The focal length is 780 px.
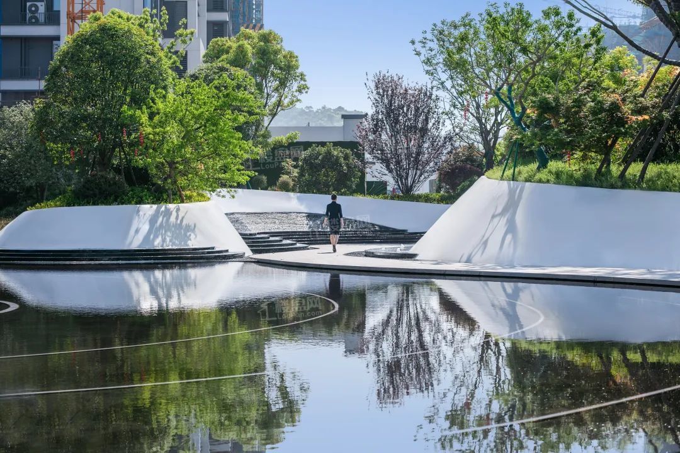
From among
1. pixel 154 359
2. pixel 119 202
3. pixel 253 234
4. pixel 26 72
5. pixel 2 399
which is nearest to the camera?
pixel 2 399

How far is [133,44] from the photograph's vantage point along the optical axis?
97.8ft

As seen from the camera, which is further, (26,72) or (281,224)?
(26,72)

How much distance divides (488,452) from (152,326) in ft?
23.3

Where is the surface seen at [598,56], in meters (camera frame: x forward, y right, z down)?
(26.59, 8.80, -5.78)

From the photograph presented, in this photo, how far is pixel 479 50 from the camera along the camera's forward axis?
30.9 m

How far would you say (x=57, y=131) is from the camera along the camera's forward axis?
29.4 meters

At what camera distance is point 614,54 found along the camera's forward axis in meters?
33.1

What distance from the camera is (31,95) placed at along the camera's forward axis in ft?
205

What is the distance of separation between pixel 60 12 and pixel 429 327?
5694 centimetres

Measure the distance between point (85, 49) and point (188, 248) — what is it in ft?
29.8

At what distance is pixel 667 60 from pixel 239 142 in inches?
583

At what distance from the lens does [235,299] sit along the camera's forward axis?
1476 cm

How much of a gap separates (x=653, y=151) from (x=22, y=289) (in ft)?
51.9

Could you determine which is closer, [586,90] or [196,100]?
[586,90]

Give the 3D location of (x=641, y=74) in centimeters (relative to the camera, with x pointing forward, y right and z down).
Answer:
(2688, 1036, -523)

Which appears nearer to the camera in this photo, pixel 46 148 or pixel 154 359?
pixel 154 359

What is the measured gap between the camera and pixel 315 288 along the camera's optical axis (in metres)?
16.7

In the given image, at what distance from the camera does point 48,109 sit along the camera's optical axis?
30.0m

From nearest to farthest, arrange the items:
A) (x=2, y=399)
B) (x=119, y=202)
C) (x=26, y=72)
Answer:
(x=2, y=399)
(x=119, y=202)
(x=26, y=72)

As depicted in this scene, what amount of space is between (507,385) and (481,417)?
116 centimetres

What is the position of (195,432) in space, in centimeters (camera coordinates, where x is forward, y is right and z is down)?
(588, -109, 155)

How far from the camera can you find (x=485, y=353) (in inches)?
353
